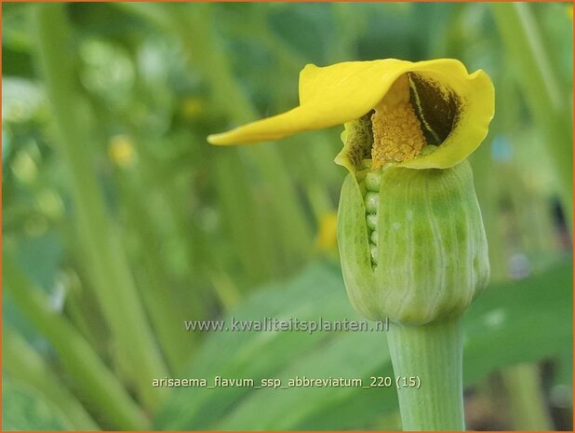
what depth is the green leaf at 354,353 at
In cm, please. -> About 19.7 cm from the camera.
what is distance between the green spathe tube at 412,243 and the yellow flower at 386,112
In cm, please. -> I get 1.7 cm.
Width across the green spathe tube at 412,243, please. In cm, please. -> Something like 1.7 cm.
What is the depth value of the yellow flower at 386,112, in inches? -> It's 5.4 in away.
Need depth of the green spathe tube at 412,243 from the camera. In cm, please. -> Depth: 13.3 cm.
